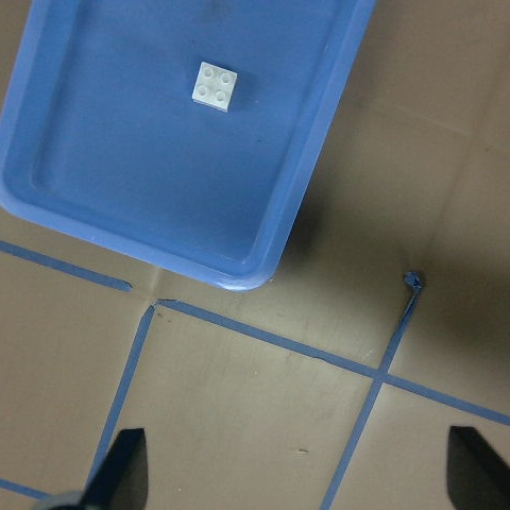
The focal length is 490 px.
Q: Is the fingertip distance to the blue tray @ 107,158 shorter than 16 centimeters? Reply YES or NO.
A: NO
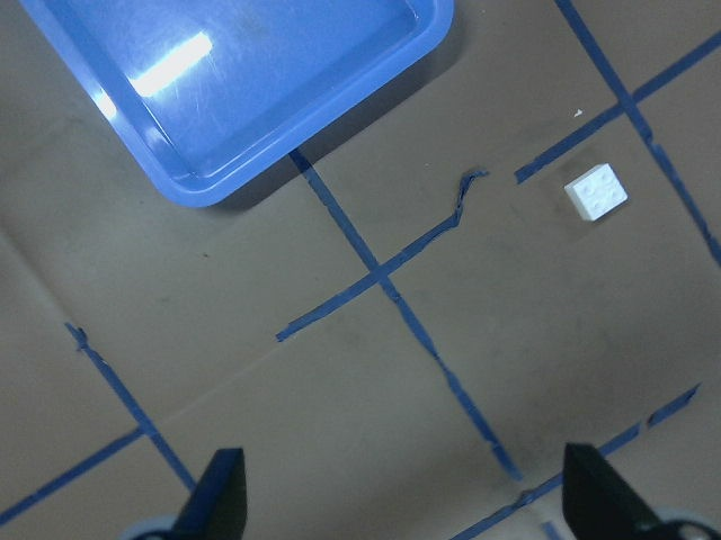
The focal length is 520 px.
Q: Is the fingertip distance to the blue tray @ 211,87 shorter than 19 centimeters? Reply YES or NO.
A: NO
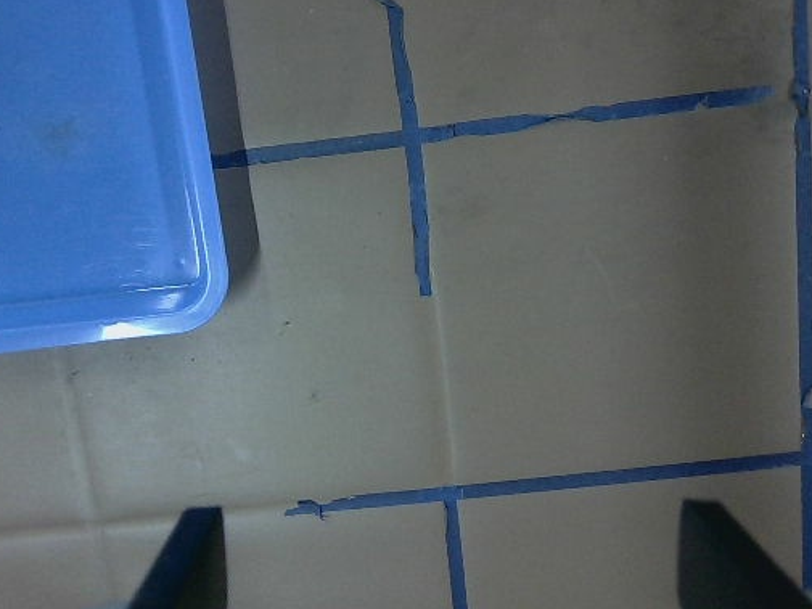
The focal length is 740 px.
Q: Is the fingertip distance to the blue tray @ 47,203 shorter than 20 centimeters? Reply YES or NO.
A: NO
